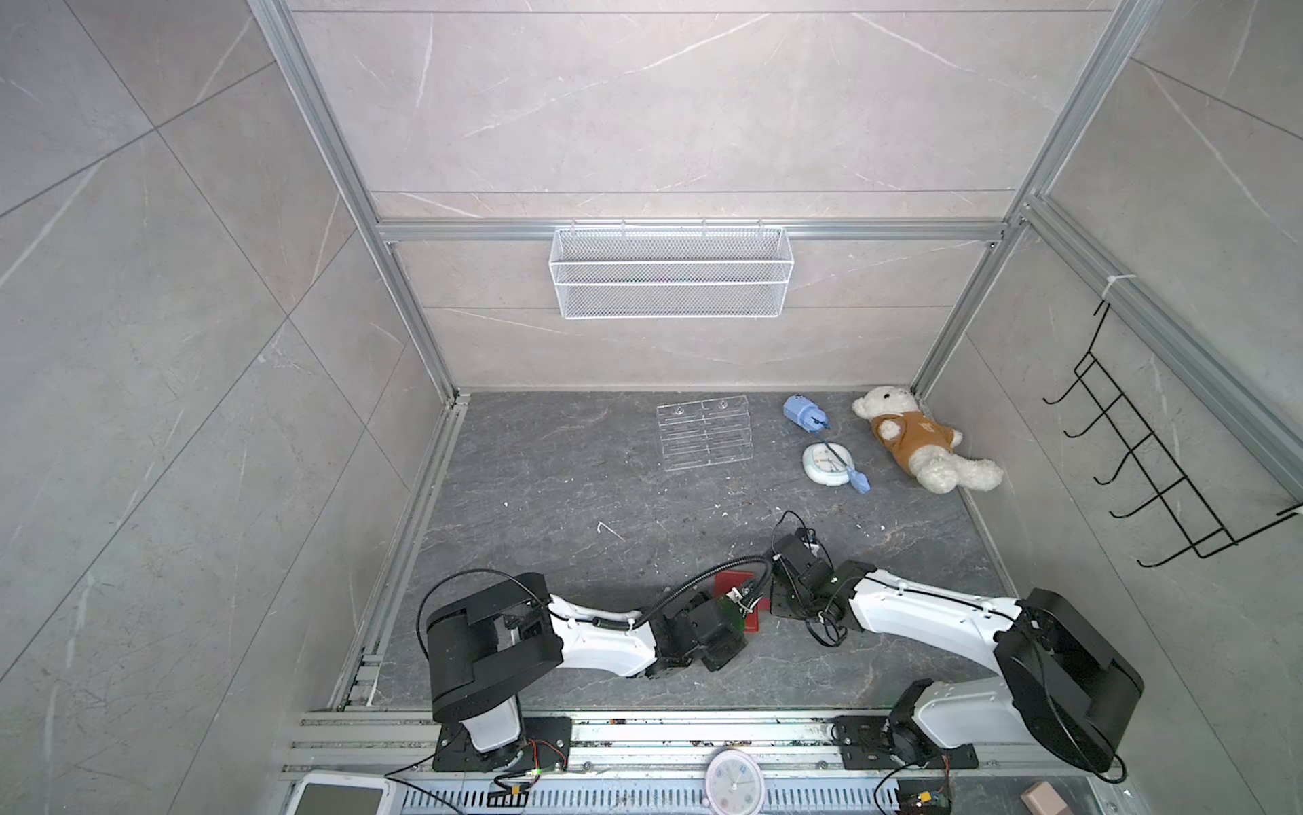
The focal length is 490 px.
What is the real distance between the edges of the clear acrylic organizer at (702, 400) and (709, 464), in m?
0.142
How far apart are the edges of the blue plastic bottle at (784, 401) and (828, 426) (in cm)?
11.6
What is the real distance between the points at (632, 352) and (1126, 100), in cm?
93.6
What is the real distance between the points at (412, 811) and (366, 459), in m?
0.567
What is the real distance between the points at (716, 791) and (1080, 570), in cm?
67.8
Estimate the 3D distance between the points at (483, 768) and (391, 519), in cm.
56.4
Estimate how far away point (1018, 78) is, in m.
0.771
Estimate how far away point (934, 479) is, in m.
0.931
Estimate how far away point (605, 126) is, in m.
0.811
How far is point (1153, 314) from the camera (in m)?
0.657
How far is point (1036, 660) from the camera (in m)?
0.429
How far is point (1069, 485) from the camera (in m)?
0.841
